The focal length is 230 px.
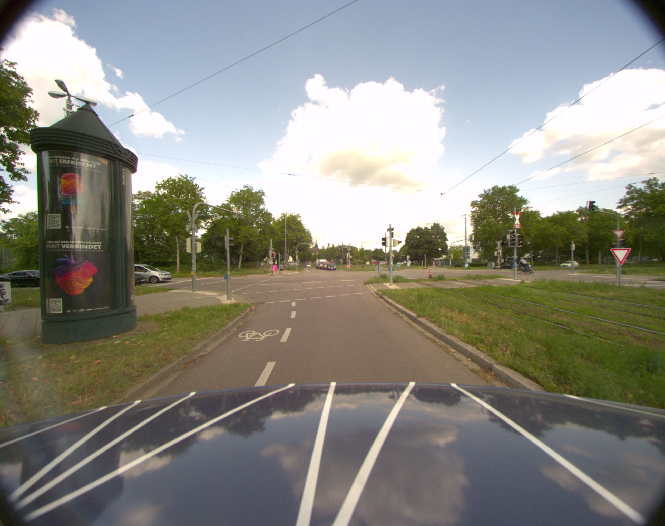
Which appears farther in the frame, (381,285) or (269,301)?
(381,285)

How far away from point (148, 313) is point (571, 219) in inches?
3422

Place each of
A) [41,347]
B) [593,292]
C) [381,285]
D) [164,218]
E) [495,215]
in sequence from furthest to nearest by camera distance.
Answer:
[495,215] > [164,218] > [381,285] > [593,292] > [41,347]

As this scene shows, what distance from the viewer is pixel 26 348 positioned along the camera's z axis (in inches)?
202

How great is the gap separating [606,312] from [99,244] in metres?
14.0

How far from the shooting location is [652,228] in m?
34.0

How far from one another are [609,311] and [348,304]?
833cm

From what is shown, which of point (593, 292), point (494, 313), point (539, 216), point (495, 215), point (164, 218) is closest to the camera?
point (494, 313)

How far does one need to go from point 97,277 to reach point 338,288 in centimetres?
1129

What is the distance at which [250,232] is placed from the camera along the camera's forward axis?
117 ft

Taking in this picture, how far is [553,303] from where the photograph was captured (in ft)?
28.5

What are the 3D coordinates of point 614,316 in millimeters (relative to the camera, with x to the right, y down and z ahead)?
(8050, 1457, 6698)

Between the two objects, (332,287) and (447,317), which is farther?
(332,287)

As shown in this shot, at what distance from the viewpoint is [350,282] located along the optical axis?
18105mm

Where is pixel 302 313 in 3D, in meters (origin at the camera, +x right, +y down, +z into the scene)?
(-1.06, 1.63, 7.87)

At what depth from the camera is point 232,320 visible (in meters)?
6.75

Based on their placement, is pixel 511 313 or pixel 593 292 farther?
pixel 593 292

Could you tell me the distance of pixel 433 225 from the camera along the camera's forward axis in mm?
68959

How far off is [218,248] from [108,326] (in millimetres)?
42901

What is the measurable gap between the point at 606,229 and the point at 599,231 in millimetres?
1276

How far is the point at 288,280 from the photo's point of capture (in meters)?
21.0

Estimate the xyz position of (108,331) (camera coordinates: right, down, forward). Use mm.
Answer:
(-4984, 1462, 5171)

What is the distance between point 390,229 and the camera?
13.7m
